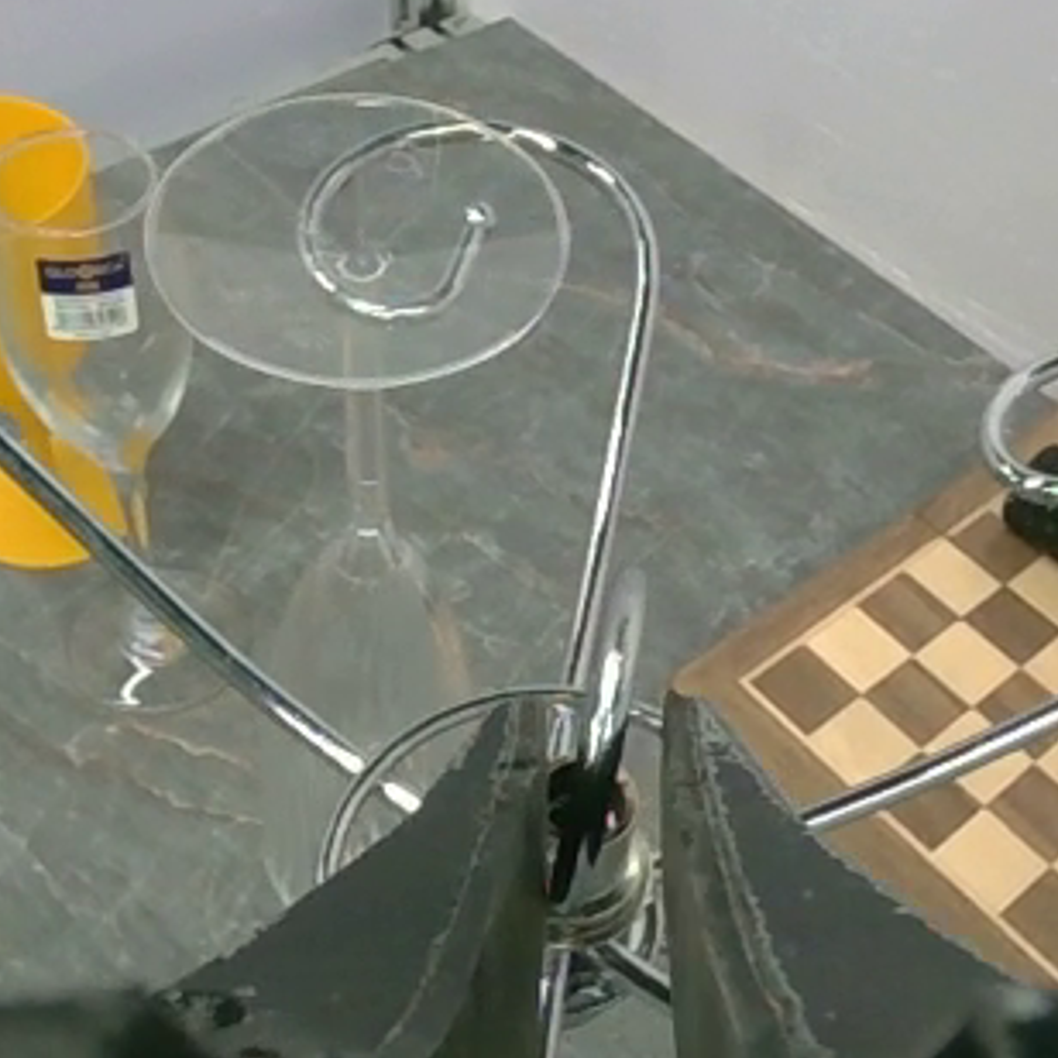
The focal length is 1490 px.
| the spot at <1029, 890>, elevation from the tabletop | 1.0 inches |
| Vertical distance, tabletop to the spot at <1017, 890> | 1.0 inches |
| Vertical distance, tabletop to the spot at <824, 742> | 1.0 inches |
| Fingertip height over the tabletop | 13.8 inches |
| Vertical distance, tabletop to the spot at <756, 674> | 1.0 inches |
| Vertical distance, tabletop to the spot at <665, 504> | 0.0 inches |
